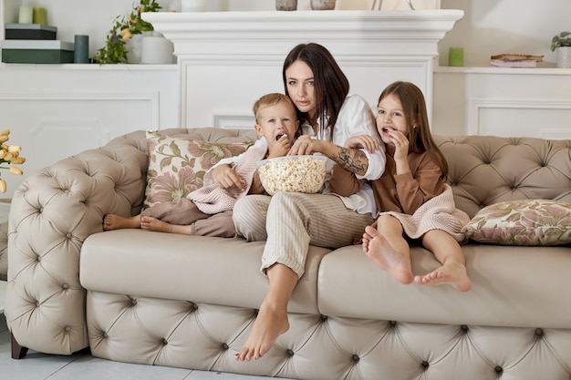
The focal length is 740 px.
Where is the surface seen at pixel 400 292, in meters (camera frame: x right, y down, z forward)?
(0.30, 0.26, 1.89)

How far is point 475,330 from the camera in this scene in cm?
193

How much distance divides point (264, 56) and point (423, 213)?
5.36 feet

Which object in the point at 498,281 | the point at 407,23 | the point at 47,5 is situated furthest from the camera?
the point at 47,5

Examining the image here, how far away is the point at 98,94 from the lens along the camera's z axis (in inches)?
156

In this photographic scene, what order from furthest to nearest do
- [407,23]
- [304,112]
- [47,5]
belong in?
[47,5] > [407,23] > [304,112]

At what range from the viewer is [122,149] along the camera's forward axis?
2656 mm

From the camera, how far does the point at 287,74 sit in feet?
8.25

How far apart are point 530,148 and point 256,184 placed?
0.98m

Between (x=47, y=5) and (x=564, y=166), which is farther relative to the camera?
(x=47, y=5)

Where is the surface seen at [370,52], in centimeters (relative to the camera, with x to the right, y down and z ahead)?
(40, -65, 347)

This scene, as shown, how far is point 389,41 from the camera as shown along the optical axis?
3.46 m

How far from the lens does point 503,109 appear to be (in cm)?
360

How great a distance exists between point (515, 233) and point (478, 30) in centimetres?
192

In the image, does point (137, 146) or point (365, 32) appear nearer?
point (137, 146)

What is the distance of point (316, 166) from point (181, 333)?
634mm

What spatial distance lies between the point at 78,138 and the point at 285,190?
215cm

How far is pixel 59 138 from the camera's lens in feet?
13.3

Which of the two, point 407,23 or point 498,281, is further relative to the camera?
point 407,23

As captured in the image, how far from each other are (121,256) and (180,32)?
5.77 ft

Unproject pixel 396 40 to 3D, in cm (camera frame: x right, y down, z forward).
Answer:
(52, -70, 345)

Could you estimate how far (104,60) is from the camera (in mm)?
3943

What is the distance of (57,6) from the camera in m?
4.15
